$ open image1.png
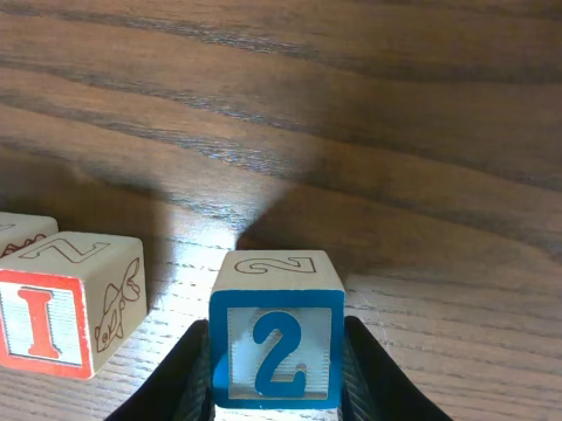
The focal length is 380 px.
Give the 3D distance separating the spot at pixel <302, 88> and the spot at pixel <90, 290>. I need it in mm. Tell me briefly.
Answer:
Somewhere around 76 millimeters.
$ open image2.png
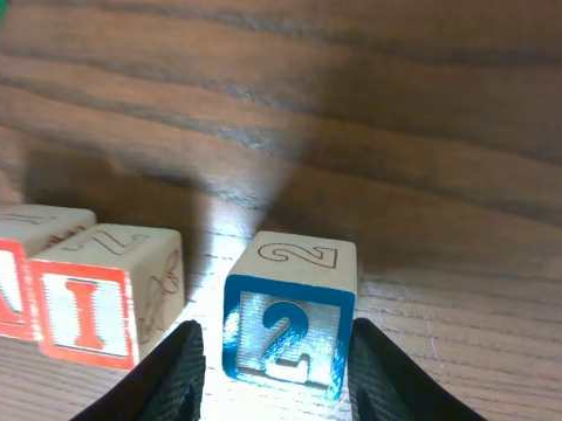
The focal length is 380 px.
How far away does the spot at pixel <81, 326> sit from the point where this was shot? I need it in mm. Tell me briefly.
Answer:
Close to 98 millimeters.
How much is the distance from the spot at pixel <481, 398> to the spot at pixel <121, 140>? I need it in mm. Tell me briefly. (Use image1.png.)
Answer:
134 millimeters or so.
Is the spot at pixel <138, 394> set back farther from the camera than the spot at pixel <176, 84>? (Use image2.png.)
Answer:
No
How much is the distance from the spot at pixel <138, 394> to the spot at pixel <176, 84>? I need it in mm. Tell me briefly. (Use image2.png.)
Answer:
Approximately 81 millimeters.
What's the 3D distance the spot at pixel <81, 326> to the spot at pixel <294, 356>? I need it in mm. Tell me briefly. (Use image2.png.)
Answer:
Just about 56 millimeters.
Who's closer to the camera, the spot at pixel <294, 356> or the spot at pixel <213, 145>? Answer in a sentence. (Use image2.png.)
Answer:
The spot at pixel <294, 356> is closest.
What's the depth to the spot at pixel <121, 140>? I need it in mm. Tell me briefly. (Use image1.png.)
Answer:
112 millimeters from the camera.
